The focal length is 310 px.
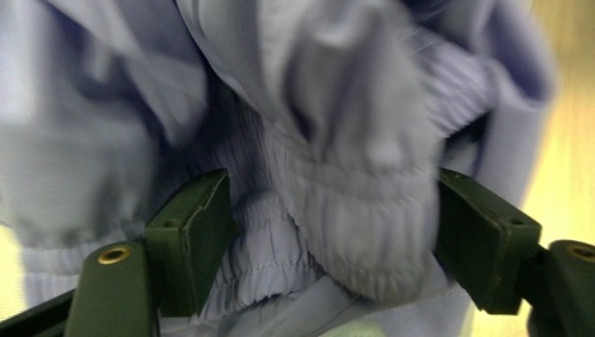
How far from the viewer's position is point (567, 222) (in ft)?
0.559

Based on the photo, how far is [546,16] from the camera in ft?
0.721

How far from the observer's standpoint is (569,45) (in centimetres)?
21.3

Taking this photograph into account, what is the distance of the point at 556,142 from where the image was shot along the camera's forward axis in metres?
0.183
